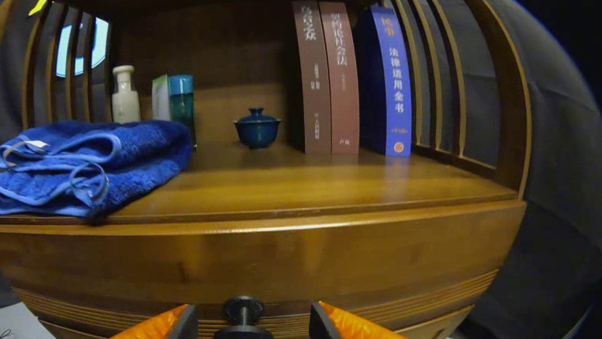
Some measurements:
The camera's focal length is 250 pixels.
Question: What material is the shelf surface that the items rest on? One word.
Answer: Wood

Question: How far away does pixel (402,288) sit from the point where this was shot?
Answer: Approximately 151 mm.

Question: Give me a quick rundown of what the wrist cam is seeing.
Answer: A glossy brown wooden shelf unit holds a blue towel on the left, a couple of bottles behind it, a small dark teal lidded pot in the middle and thick books on the right. Below the shelf is a curved wooden front with a dark round knob. Orange and dark gripper fingers show at the bottom edge, on either side of the knob.

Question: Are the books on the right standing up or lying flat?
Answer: Standing upright

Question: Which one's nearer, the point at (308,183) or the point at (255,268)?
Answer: The point at (255,268).

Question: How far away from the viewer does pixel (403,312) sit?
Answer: Approximately 159 mm.

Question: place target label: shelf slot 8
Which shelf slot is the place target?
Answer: Slot 8

